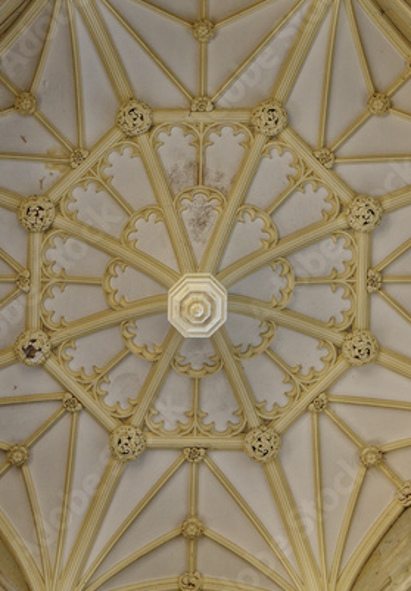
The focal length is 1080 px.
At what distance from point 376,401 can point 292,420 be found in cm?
179

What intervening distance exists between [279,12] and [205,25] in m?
1.39

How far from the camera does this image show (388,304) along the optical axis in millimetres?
21927

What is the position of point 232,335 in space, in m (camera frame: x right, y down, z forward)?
(0.56, 0.84, 22.97)

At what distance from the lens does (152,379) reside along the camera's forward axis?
22717 mm

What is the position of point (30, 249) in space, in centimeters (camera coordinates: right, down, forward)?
(-358, -93, 2205)

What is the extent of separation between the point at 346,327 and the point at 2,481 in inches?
300

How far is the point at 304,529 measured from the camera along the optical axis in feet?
69.9

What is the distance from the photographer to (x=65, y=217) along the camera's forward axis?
22084mm

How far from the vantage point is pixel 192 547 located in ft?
71.0

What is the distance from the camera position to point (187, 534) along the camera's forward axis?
21657 millimetres

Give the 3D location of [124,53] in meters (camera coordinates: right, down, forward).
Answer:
(-1.55, -4.61, 20.62)

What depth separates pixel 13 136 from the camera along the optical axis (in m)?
21.0

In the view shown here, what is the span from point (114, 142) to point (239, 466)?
709cm

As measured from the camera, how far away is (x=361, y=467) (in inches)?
843

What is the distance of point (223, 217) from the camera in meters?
22.4

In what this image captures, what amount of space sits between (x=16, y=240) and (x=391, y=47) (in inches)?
325

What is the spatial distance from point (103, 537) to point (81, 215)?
6.49m
